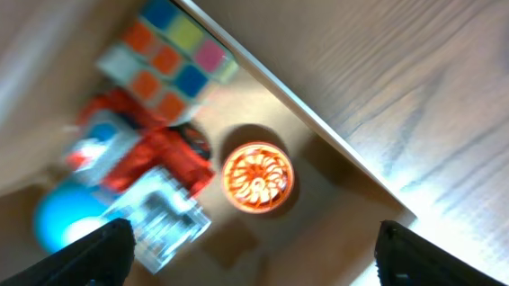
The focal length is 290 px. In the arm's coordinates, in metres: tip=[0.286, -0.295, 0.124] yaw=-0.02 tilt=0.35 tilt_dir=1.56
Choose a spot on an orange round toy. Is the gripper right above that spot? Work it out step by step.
Orange round toy: at (258, 179)
Going straight down, the gripper lands at: (250, 161)
Error right in the picture ≈ 0.006 m
Error up in the picture ≈ -0.014 m
Picture right, in the arm's axes = (cos(yaw), sin(yaw)) = (cos(-0.02), sin(-0.02)) = (1.000, -0.020)
Picture up, in the arm's axes = (-sin(yaw), cos(yaw)) = (0.020, 1.000)
Move = error right · picture right + error up · picture up = 0.006 · (1.000, -0.020) + (-0.014) · (0.020, 1.000) = (0.006, -0.014) m
Target = tip + move = (0.286, -0.295) + (0.006, -0.014) = (0.292, -0.309) m
Distance to move = √(0.006² + (-0.014)²) = 0.015 m
Lined up (within 0.02 m)? 0.015 < 0.02, so yes
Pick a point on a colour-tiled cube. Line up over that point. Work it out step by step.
Colour-tiled cube: at (165, 50)
Going straight down, the gripper lands at: (250, 161)
Error right in the picture ≈ -0.048 m
Error up in the picture ≈ 0.071 m
Picture right, in the arm's axes = (cos(yaw), sin(yaw)) = (cos(-0.02), sin(-0.02)) = (1.000, -0.020)
Picture up, in the arm's axes = (-sin(yaw), cos(yaw)) = (0.020, 1.000)
Move = error right · picture right + error up · picture up = -0.048 · (1.000, -0.020) + 0.071 · (0.020, 1.000) = (-0.047, 0.072) m
Target = tip + move = (0.286, -0.295) + (-0.047, 0.072) = (0.239, -0.223) m
Distance to move = √((-0.047)² + 0.072²) = 0.086 m
Lined up before moving (within 0.02 m)? 0.086 ≥ 0.02, so no
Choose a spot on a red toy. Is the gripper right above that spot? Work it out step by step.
Red toy: at (154, 154)
Going straight down, the gripper lands at: (250, 161)
Error right in the picture ≈ -0.056 m
Error up in the picture ≈ 0.012 m
Picture right, in the arm's axes = (cos(yaw), sin(yaw)) = (cos(-0.02), sin(-0.02)) = (1.000, -0.020)
Picture up, in the arm's axes = (-sin(yaw), cos(yaw)) = (0.020, 1.000)
Move = error right · picture right + error up · picture up = -0.056 · (1.000, -0.020) + 0.012 · (0.020, 1.000) = (-0.056, 0.013) m
Target = tip + move = (0.286, -0.295) + (-0.056, 0.013) = (0.230, -0.282) m
Distance to move = √((-0.056)² + 0.013²) = 0.057 m
Lined up (within 0.02 m)? 0.057 ≥ 0.02, so no
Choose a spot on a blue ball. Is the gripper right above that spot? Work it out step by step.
Blue ball: at (64, 219)
Going straight down, the gripper lands at: (250, 161)
Error right in the picture ≈ -0.115 m
Error up in the picture ≈ -0.032 m
Picture right, in the arm's axes = (cos(yaw), sin(yaw)) = (cos(-0.02), sin(-0.02)) = (1.000, -0.020)
Picture up, in the arm's axes = (-sin(yaw), cos(yaw)) = (0.020, 1.000)
Move = error right · picture right + error up · picture up = -0.115 · (1.000, -0.020) + (-0.032) · (0.020, 1.000) = (-0.116, -0.030) m
Target = tip + move = (0.286, -0.295) + (-0.116, -0.030) = (0.170, -0.325) m
Distance to move = √((-0.116)² + (-0.030)²) = 0.120 m
Lined up (within 0.02 m)? 0.120 ≥ 0.02, so no
